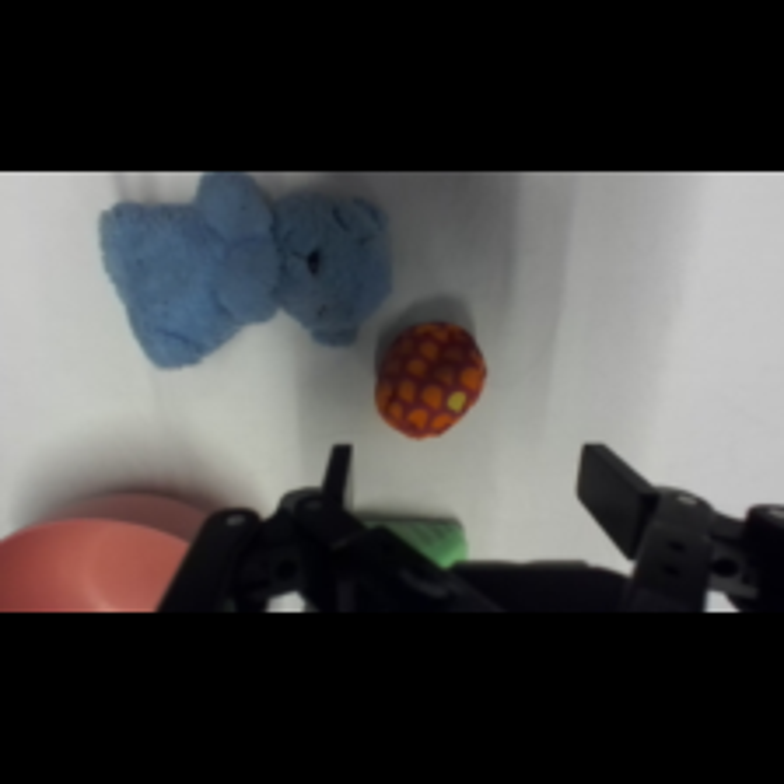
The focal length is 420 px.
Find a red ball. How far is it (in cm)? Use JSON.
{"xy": [432, 379], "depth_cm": 21.7}
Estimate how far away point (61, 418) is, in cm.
26.1
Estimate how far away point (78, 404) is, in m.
0.259
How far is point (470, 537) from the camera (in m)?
0.309
